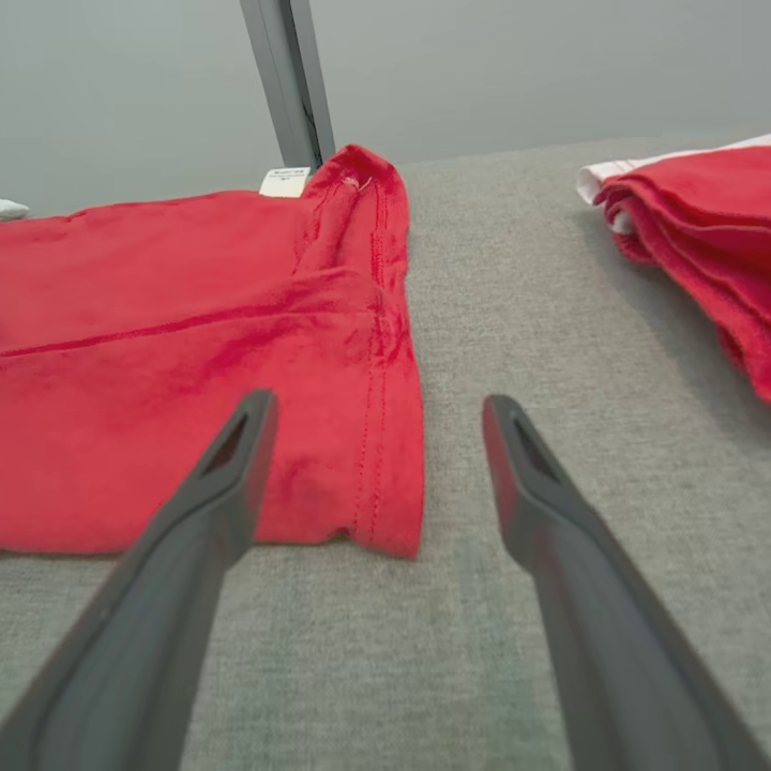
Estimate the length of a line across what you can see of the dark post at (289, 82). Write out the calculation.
Physical size ≈ 6.3 cm
Opposite edges: (264, 87), (322, 77)
Apparent size = sqrt((322 - 264)^2 + (87 - 77)^2) = 59 px
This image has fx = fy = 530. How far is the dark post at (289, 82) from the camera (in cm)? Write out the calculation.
Depth = focal length * physical size / apparent size = 530 * 6.3 / 59 = 56.6 cm
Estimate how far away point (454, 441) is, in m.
0.163
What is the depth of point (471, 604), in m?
0.130
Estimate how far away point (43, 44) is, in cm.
52.0
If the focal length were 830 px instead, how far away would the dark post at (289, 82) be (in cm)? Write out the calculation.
Depth = focal length * physical size / apparent size = 830 * 6.3 / 59 = 88.6 cm
